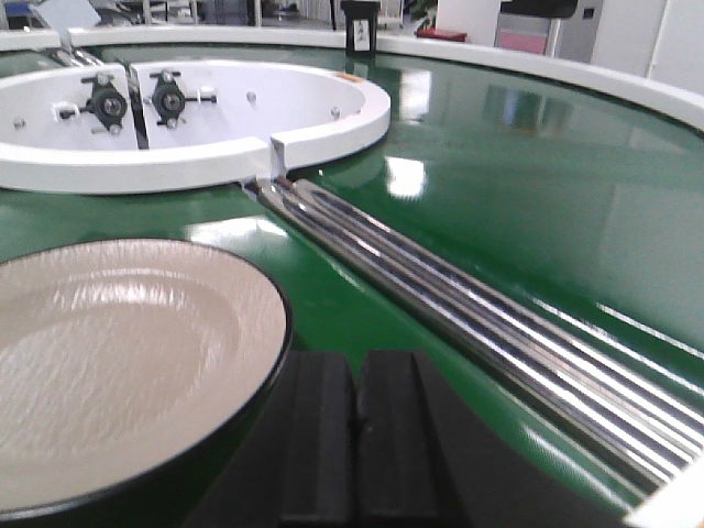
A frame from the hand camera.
**Question:** What is the range offset of the surface at (250,177) behind the surface at (123,482)?
**Answer:** 0.400 m farther.

**Question:** What's the z-distance of the surface at (6,439) from the camera?
**Answer:** It's 0.266 m away.

**Question:** Report the depth value at the surface at (384,45).
**Answer:** Its depth is about 1.448 m.

